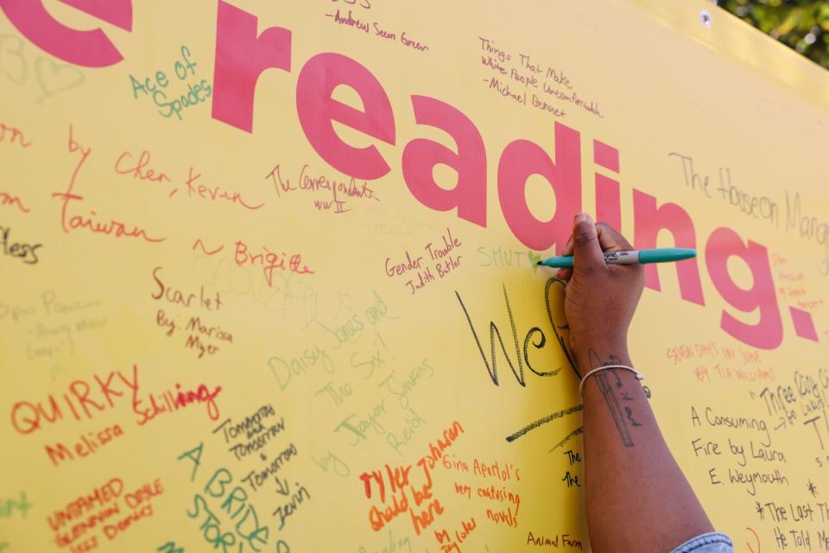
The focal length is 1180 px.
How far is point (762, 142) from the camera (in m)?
1.329
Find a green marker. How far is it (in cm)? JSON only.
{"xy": [631, 257], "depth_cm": 104.8}
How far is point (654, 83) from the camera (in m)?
1.235
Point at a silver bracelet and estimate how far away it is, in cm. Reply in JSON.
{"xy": [604, 368], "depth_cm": 103.4}
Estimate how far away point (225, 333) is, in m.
0.874
